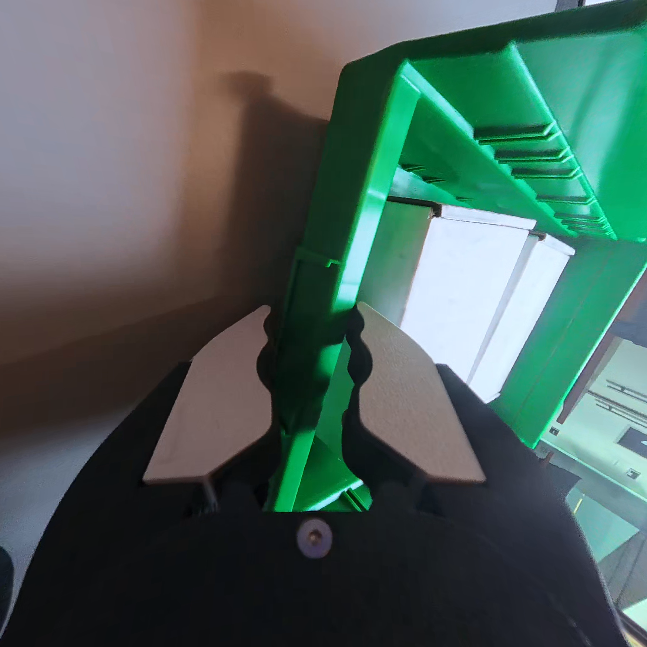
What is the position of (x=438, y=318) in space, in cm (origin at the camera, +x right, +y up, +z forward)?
(6.2, 0.3, 16.4)

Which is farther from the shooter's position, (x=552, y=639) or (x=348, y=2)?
(x=348, y=2)

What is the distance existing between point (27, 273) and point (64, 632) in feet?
0.322

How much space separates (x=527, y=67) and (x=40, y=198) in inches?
5.50

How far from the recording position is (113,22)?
0.274 ft

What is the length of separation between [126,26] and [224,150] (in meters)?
0.039

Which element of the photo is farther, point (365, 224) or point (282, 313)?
point (282, 313)

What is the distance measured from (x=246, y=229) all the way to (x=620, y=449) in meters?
6.388

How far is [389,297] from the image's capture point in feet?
0.478

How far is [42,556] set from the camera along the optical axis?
0.048 meters

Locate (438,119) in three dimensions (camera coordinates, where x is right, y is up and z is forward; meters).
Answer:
(0.040, 0.072, 0.108)

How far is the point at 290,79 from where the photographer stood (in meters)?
0.119

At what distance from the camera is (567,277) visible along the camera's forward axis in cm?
28.5

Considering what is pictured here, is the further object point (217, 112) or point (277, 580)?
point (217, 112)

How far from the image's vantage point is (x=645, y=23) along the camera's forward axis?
0.062m

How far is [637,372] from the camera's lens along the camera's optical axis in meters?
3.922

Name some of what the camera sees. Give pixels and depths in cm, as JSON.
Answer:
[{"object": "green bin", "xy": [536, 146], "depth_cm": 11.9}]

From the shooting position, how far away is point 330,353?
12.1cm
